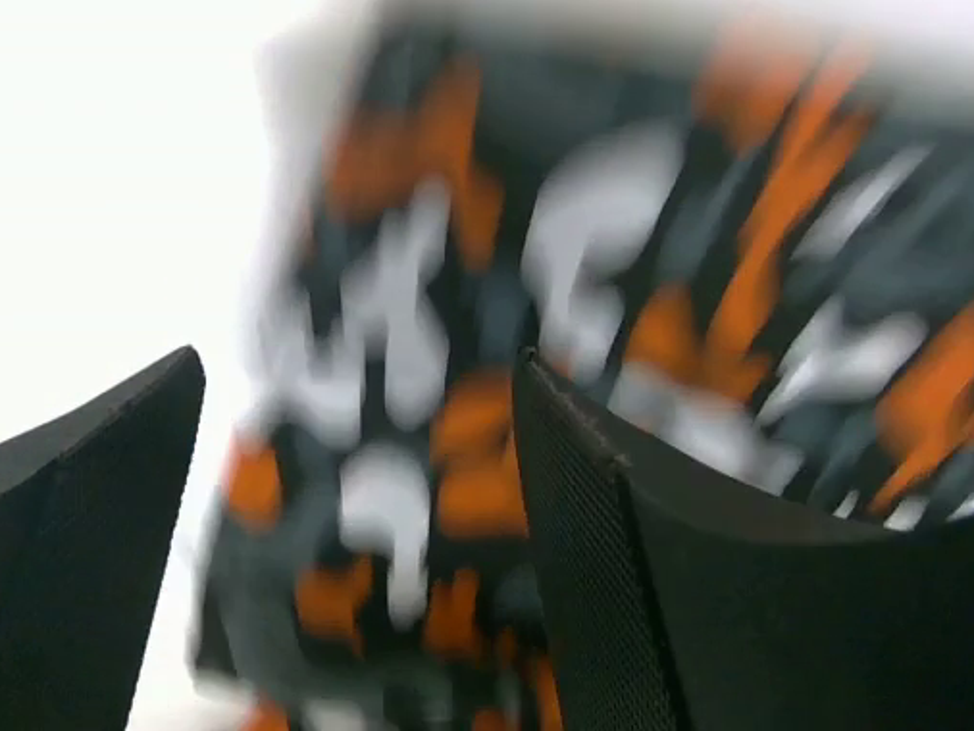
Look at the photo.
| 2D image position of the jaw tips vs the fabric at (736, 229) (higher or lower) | lower |
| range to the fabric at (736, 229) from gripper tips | 12.1 centimeters |
